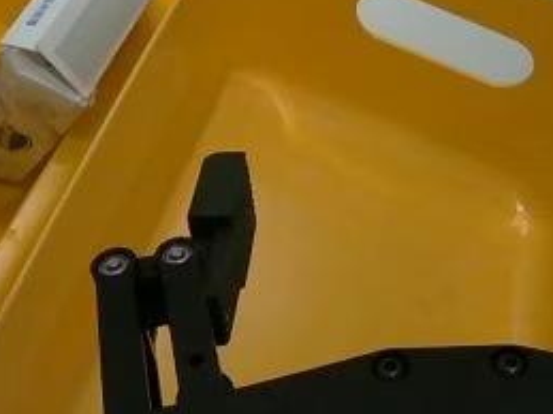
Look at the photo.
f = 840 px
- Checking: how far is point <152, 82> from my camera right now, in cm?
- Around 28.9 cm.
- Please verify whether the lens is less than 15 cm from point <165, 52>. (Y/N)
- N
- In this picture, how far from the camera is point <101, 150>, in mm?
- Roughly 252 mm from the viewpoint.
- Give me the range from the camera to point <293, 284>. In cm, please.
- Depth: 36.3 cm.
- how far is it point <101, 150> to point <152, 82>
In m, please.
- Estimated: 0.046 m.
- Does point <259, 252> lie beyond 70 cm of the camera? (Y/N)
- N
